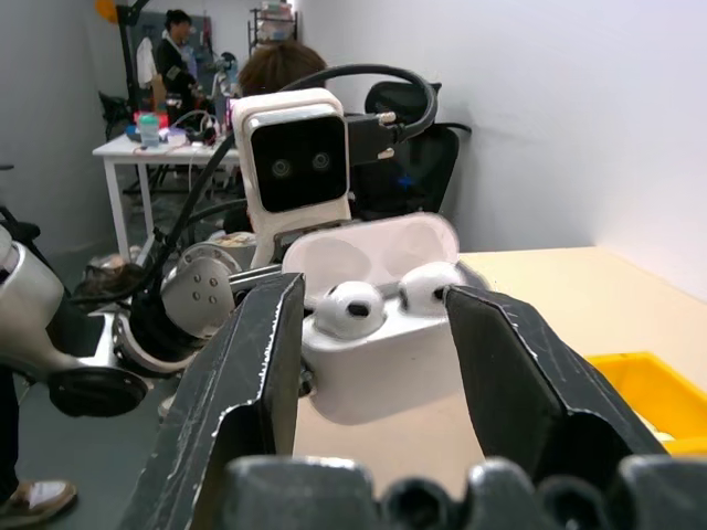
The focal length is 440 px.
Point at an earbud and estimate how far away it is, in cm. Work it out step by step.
Location: (349, 311)
Endpoints: (315, 310), (383, 310)
Size in pixels = 383 - 315 = 68 px
Real size ≈ 2.4 cm
Depth = focal length * real size / size in pixels = 440 * 2.4 / 68 = 15.5 cm
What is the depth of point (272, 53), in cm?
102.3
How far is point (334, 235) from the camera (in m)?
0.169
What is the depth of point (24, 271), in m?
0.261
